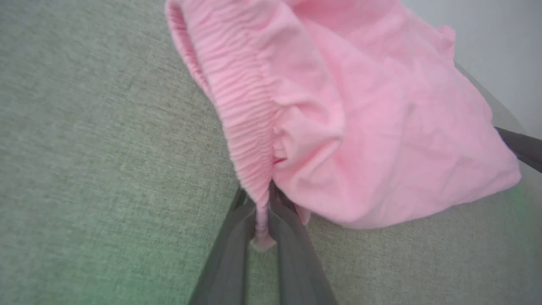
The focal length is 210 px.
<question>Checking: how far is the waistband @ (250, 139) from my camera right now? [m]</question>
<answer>0.078 m</answer>
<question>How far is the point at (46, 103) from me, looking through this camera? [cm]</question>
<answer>7.9 cm</answer>
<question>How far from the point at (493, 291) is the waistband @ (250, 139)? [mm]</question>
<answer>231 mm</answer>
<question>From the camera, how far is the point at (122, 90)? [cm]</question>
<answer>9.0 cm</answer>
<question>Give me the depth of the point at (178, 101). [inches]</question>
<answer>3.8 in</answer>
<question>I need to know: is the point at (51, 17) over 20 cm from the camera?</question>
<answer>Nope</answer>
